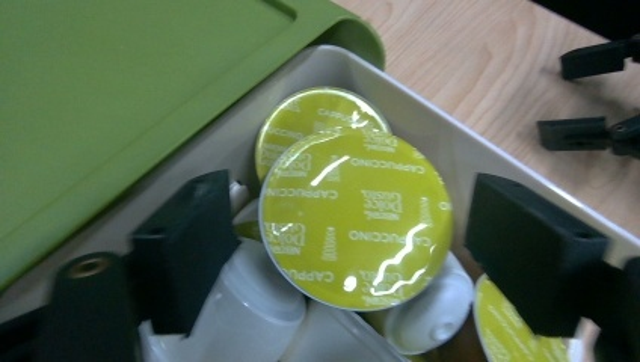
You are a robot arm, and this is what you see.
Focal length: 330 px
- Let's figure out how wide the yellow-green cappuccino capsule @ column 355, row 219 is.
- The yellow-green cappuccino capsule @ column 355, row 219 is approximately 5.3 cm in width.
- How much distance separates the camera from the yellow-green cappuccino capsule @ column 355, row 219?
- Measured from the camera, the yellow-green cappuccino capsule @ column 355, row 219 is 8.8 cm away.
